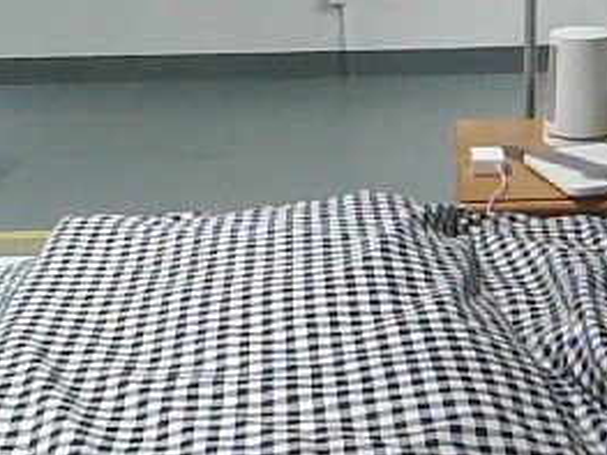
Q1. Point (x=458, y=303) or point (x=375, y=439): which one is farther away from the camera? Return JSON.
A1. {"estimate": "point (x=458, y=303)"}

Q2. Give me the depth of point (x=181, y=373). [mm] Return JSON.
A2. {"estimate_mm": 1057}

Q3. What's the depth to point (x=328, y=245)? [mm] Return JSON.
A3. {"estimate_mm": 1304}

Q4. Give me the range from the camera to point (x=587, y=430). [mm] Return JSON.
A4. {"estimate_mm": 968}

Q5. So is point (x=566, y=356) further from the camera than 3000 millimetres, would you say? Return JSON.
A5. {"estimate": false}

Q6. Find the distance between point (x=328, y=245) and point (x=603, y=211). [mm] Return JSON.
A6. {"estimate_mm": 573}

